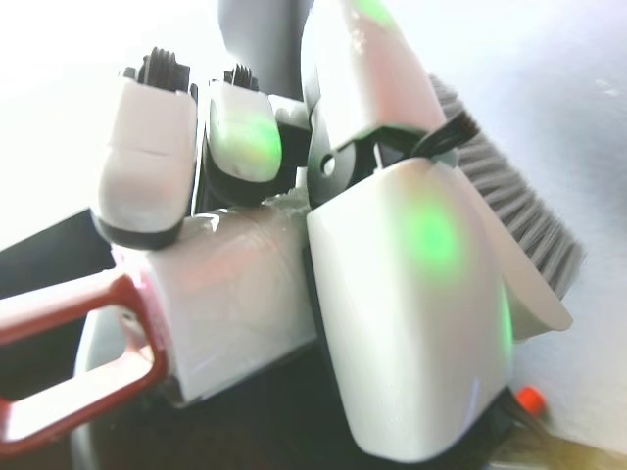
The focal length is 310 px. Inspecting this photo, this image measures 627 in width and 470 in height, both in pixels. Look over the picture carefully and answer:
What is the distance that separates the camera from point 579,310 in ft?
0.768

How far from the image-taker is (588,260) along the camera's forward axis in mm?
208
